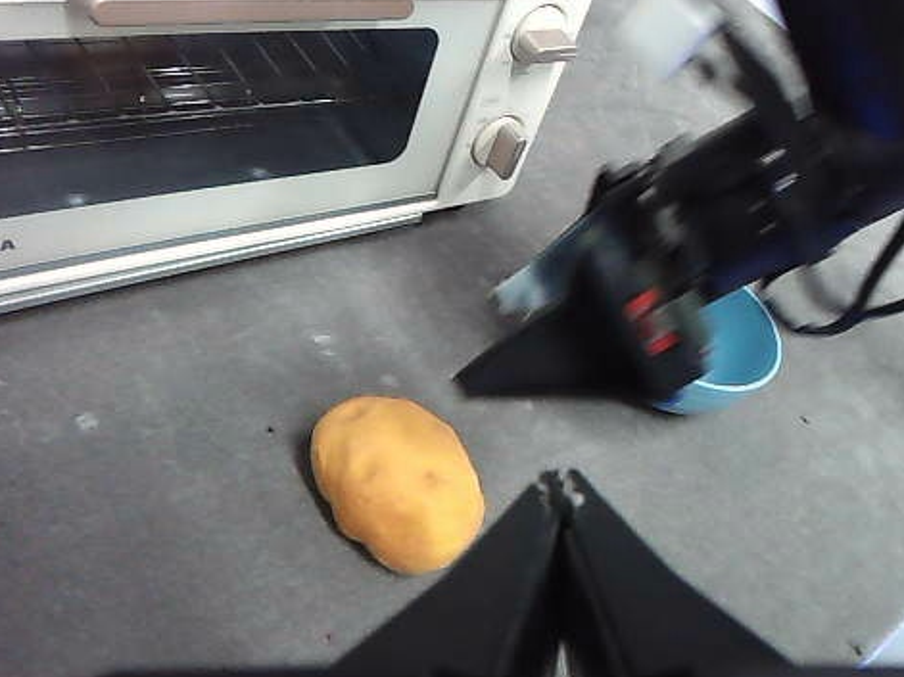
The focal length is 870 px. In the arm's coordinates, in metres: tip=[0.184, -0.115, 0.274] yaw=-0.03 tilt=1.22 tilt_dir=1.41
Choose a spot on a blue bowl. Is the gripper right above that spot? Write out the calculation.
Blue bowl: at (747, 350)
Going straight down, the gripper lands: below the image
Gap right in the image ≈ 0.205 m
Gap up in the image ≈ 0.328 m
Image right, in the arm's axes = (cos(yaw), sin(yaw)) = (cos(-0.03), sin(-0.03)) = (1.000, -0.030)
Image up, in the arm's axes = (-sin(yaw), cos(yaw)) = (0.030, 1.000)
Move = gap right * image right + gap up * image up = 0.205 * (1.000, -0.030) + 0.328 * (0.030, 1.000) = (0.215, 0.322) m
New position = tip + move = (0.184, -0.115) + (0.215, 0.322) = (0.399, 0.207) m
Distance to move = sqrt(0.215^2 + 0.322^2) = 0.387 m
Lined up (within 0.02 m)? 0.387 >= 0.02, so no
